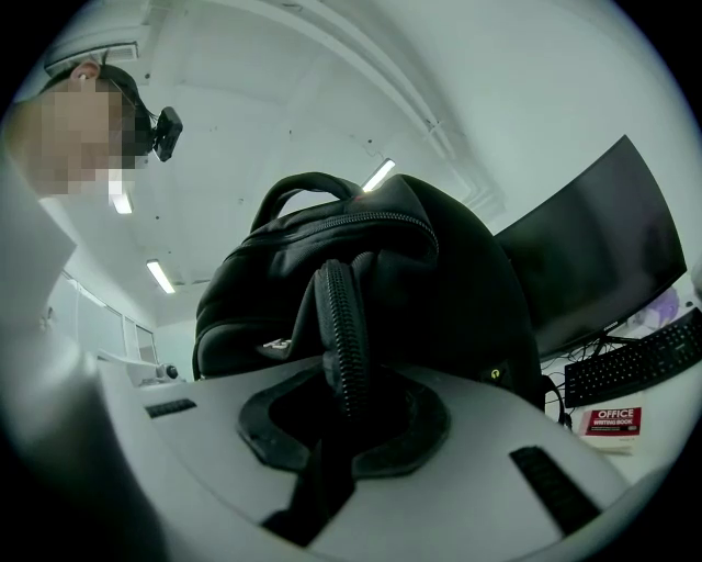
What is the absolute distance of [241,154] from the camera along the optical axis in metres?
1.54

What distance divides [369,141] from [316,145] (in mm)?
818

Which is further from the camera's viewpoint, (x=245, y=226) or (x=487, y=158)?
(x=245, y=226)

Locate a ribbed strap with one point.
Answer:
(341,328)

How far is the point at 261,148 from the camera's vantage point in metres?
1.60

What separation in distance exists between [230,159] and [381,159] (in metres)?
2.29

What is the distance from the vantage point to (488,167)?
6.025 ft

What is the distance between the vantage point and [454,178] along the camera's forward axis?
2296mm

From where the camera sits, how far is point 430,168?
239.9 cm

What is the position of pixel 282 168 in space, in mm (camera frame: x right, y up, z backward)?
(-983, 1569, -2009)

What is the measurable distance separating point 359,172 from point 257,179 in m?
1.69

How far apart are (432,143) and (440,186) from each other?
792mm

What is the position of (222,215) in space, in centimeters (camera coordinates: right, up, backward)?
(-212.0, 103.1, -221.8)

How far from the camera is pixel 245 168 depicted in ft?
5.71

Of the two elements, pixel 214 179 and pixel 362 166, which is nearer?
pixel 214 179

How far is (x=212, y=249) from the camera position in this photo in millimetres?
2751

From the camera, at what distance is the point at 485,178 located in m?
2.09
